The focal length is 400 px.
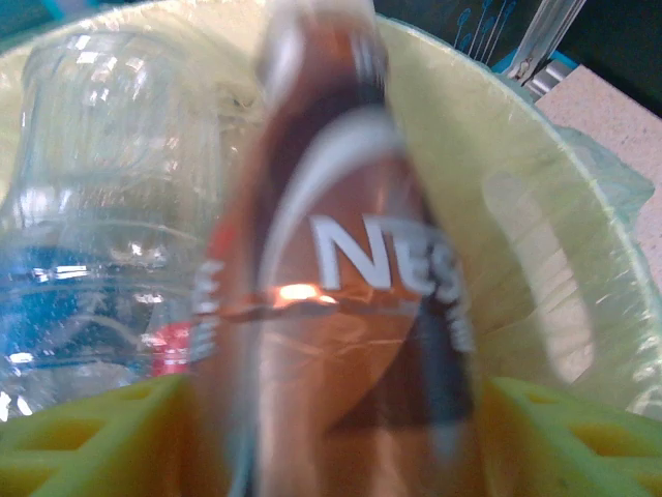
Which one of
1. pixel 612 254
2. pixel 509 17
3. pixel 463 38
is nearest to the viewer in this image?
pixel 612 254

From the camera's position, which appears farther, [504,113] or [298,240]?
[504,113]

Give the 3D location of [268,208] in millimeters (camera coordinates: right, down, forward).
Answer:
(-14, -9, 87)

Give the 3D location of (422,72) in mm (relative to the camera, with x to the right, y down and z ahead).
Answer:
(35, -67, 153)

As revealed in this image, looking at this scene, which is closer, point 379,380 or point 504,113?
point 379,380

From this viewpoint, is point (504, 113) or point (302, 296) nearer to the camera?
point (302, 296)

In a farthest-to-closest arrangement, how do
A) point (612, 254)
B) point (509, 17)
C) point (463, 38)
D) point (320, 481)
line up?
1. point (509, 17)
2. point (463, 38)
3. point (612, 254)
4. point (320, 481)

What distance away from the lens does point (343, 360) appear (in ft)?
0.244

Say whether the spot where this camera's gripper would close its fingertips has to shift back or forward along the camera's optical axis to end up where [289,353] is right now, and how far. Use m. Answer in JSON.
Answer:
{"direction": "back", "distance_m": 0.017}

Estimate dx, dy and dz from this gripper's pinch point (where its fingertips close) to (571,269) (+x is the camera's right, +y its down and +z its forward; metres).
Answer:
(0.094, -0.026, 0.064)

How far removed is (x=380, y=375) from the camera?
0.075 m

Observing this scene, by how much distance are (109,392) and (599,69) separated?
2.155 ft

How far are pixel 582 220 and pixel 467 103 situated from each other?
0.198ft

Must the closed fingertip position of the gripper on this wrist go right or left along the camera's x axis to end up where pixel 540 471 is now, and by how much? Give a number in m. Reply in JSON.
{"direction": "right", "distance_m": 0.034}

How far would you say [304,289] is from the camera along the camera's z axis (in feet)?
0.262

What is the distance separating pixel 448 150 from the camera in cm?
18.2

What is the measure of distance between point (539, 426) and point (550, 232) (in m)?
0.115

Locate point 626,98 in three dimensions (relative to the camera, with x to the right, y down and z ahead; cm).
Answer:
(37.9, -19.1, 51.1)

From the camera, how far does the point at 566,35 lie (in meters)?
0.534

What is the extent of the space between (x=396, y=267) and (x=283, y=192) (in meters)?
0.029

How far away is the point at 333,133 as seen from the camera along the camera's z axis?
0.092m

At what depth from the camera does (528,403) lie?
0.074 m

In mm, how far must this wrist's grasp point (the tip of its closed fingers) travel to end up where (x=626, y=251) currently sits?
109

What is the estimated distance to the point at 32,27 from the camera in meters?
0.158

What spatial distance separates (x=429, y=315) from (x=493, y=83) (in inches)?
3.96

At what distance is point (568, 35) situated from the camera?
1.745 feet
